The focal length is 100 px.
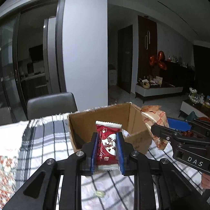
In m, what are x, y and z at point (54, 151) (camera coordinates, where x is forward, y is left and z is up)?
(0.328, 0.204, -0.181)

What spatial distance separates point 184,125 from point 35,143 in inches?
20.71

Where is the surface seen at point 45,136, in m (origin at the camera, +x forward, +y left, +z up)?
(0.402, 0.287, -0.145)

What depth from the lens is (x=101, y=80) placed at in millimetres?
1360

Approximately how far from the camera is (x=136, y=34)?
196.3cm

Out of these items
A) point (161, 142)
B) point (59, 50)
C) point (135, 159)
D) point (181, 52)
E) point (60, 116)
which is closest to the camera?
point (135, 159)

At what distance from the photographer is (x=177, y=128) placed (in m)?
0.142

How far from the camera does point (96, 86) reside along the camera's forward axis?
4.503 ft

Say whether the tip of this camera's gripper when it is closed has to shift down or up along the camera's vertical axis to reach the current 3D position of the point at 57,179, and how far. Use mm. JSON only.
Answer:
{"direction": "down", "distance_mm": 16}

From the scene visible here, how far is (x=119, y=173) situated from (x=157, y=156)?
0.522 ft

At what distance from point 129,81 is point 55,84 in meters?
2.099

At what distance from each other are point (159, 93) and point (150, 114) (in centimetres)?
259.8

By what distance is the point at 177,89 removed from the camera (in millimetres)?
2563

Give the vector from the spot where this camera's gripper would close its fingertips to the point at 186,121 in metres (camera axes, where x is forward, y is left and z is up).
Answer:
(0.002, -0.140, 0.013)

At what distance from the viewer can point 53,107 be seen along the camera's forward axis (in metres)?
0.591

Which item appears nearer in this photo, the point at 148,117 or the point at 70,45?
the point at 148,117

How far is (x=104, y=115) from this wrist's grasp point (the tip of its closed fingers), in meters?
0.207

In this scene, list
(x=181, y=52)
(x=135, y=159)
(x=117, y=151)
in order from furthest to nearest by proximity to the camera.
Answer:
(x=181, y=52)
(x=117, y=151)
(x=135, y=159)

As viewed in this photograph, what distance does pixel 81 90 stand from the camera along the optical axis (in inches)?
52.09

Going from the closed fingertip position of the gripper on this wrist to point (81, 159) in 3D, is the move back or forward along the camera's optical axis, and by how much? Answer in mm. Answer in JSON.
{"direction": "back", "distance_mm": 59}

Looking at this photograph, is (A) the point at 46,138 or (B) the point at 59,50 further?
(B) the point at 59,50

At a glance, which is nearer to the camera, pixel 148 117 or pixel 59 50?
pixel 148 117

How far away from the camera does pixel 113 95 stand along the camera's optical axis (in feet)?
9.085

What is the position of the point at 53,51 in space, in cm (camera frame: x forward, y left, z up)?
(105.6, 68.3, 72.5)

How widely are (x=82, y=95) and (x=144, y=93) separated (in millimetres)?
1474

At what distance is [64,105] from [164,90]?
2606 mm

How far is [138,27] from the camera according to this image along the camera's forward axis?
5.890ft
